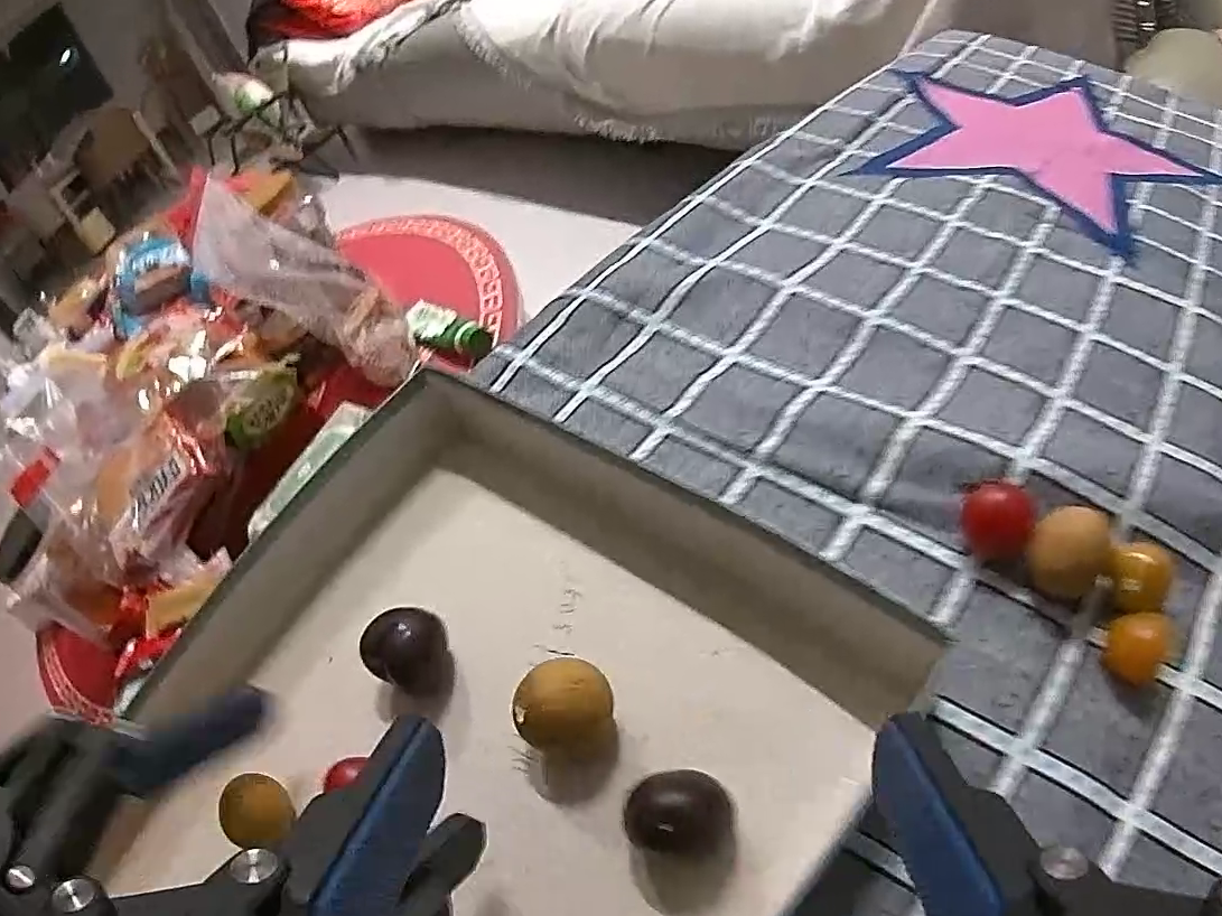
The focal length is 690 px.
<question>Using only one horizontal arrow key, which one, left or right, walks a crosshair from the red tomato at pixel (994, 512) onto the tan-brown round fruit at pixel (563, 703)? Format: JSON</question>
<answer>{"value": "left"}</answer>
<question>Starting above the red tomato at pixel (994, 512), does the gripper need to move left in the image to reach the tan-brown round fruit at pixel (563, 703)? Format: JSON</question>
<answer>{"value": "yes"}</answer>
